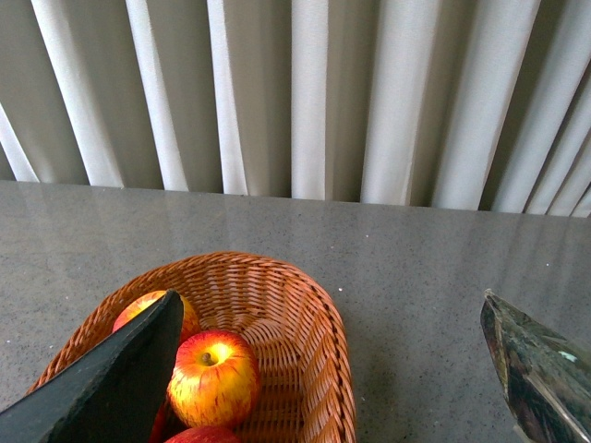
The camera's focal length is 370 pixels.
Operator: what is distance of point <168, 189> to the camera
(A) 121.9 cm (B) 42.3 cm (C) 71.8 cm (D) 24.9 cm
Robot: C
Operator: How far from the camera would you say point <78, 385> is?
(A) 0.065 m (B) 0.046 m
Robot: A
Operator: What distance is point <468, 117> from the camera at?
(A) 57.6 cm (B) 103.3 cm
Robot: A
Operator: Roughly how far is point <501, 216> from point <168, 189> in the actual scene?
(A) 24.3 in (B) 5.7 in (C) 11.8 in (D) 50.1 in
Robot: A
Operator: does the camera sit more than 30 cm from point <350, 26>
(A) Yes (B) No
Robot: A
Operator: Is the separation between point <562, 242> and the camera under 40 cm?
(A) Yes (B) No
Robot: B
